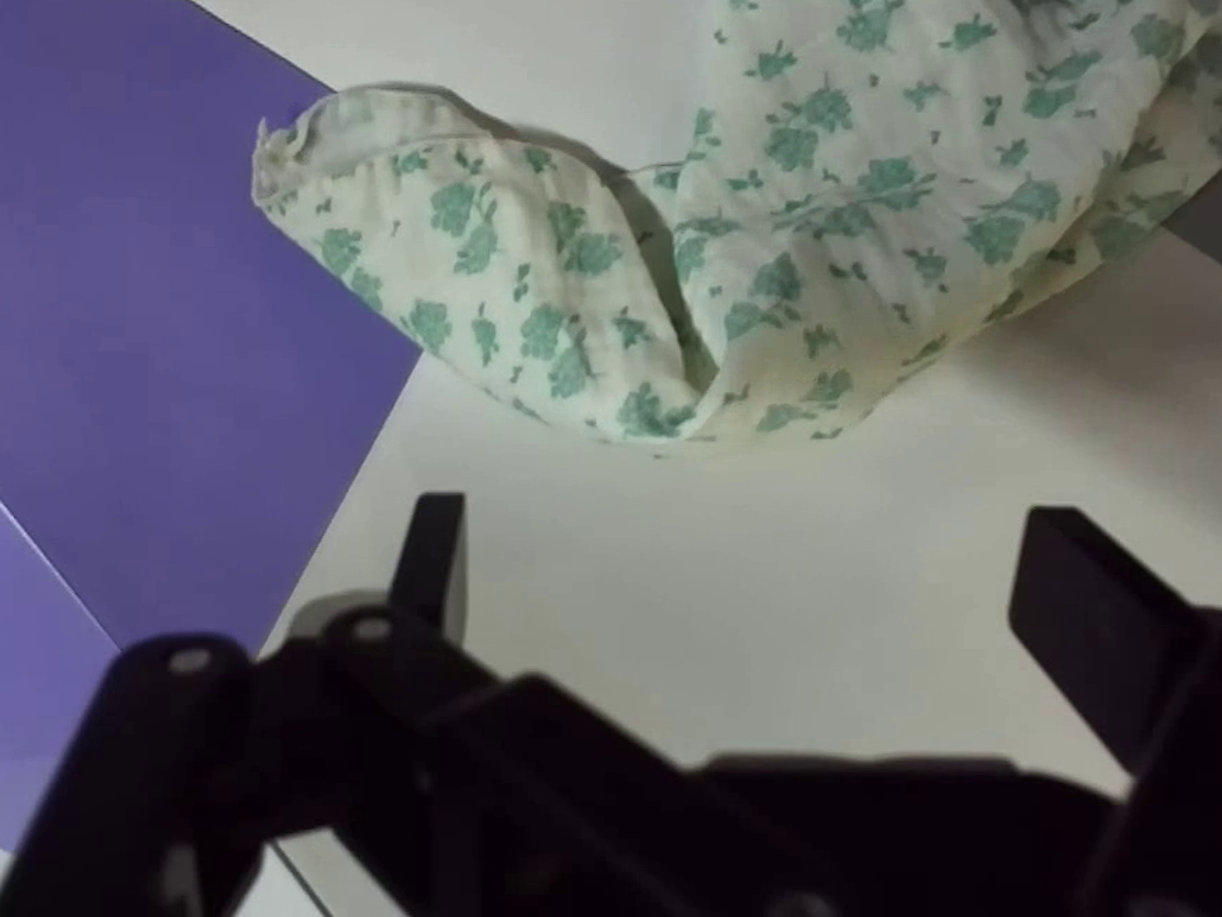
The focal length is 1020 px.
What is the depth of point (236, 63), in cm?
30.7
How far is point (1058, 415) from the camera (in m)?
0.326
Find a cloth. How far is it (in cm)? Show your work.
Position in the image: (961, 126)
Opposite edges: (711, 6), (884, 393)
Span in the image = √((884 − 711)² + (393 − 6)²) = 424 px
True span ≈ 11.9 cm
Distance from the camera = focal length × true span ÷ span in the image = 1020 × 11.9 ÷ 424 = 28.6 cm
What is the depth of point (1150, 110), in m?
0.291
